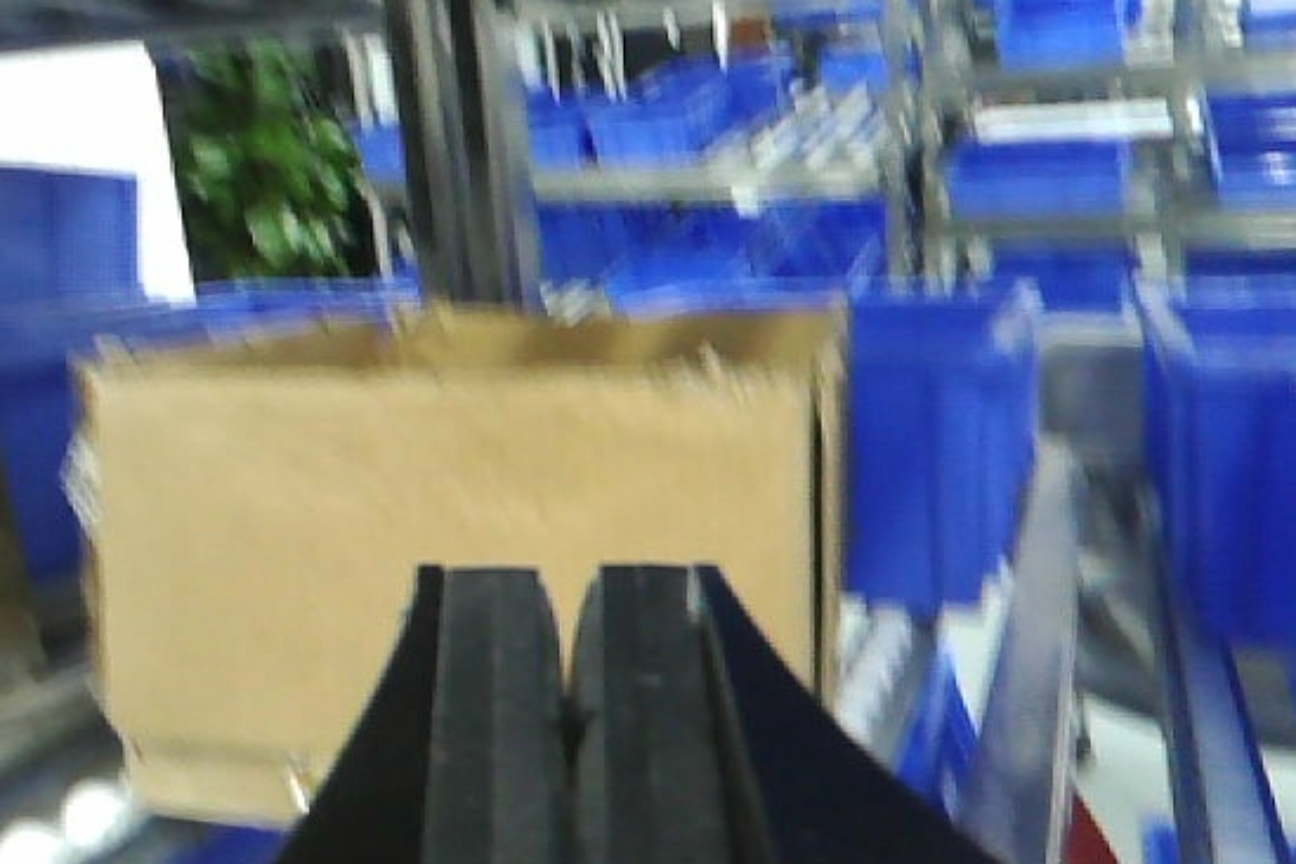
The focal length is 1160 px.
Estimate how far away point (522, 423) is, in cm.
44.8
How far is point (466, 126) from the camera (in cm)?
96.3
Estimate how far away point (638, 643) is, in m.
0.105
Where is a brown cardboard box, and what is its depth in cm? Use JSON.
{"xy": [286, 475], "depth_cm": 48.1}
